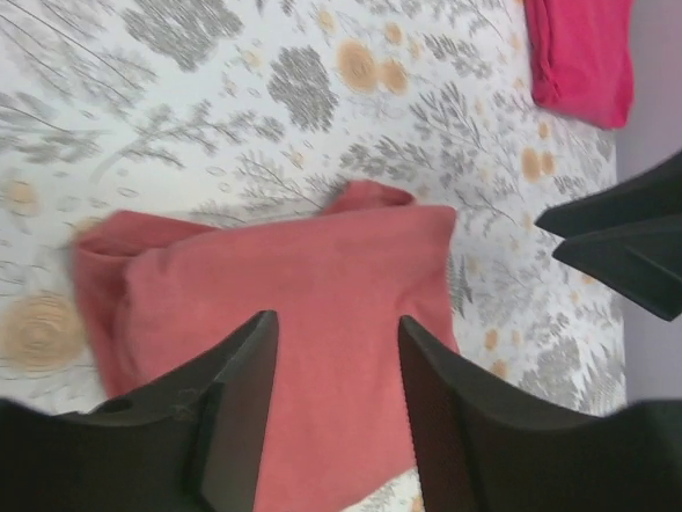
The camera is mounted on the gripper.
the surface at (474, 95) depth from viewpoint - 46 centimetres.
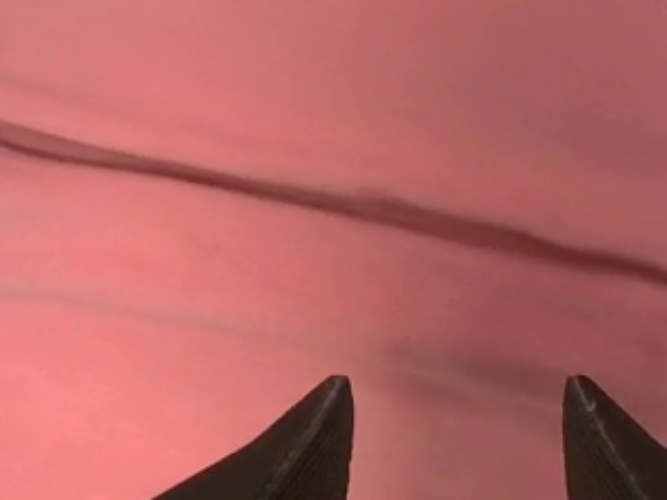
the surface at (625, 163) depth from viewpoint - 16 centimetres.
